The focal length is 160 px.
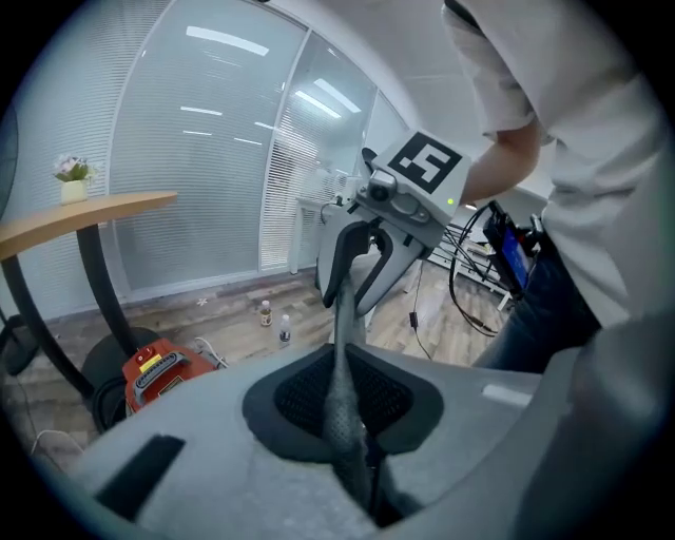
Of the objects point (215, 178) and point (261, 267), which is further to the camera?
point (261, 267)

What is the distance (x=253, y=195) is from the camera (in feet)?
3.554

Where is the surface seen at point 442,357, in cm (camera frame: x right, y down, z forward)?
(75.0, 65.0, 92.2)

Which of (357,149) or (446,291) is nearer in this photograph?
(357,149)

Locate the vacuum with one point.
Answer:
(158,369)

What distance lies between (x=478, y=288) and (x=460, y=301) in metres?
1.262

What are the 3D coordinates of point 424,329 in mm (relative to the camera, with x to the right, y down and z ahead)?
(734, 535, 1189)

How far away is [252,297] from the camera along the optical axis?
1.128 meters

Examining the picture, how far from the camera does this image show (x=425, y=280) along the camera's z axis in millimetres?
2266

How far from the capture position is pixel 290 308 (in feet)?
3.725

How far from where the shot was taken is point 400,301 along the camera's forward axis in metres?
1.547

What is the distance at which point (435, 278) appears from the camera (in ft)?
7.971

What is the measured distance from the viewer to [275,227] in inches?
52.90

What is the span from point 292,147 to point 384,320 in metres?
1.611

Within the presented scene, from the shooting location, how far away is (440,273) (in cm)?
276.3

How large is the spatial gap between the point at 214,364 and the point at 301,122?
1.630 m

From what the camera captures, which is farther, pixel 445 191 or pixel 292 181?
pixel 292 181

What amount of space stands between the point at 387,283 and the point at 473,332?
180.9 centimetres

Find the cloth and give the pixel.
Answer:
[341,406]
